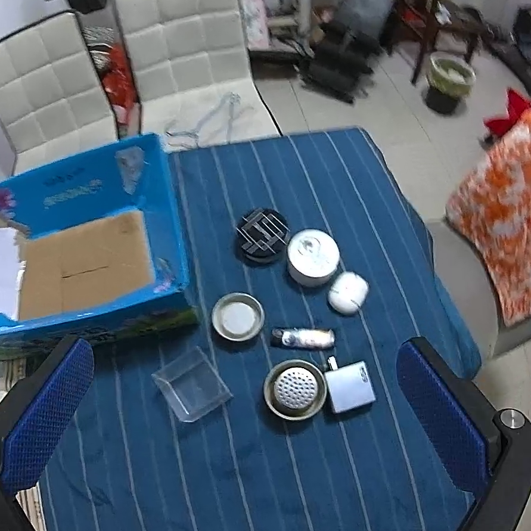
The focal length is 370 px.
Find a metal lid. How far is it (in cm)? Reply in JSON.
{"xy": [237, 316], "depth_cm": 44.5}
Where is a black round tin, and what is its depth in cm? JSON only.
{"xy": [262, 235], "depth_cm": 49.3}
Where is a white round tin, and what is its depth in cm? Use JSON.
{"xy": [311, 255], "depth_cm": 46.2}
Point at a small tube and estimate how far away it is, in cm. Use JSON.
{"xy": [303, 337], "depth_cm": 43.3}
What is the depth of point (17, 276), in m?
0.50
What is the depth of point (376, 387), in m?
0.40
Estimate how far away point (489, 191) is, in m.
0.69
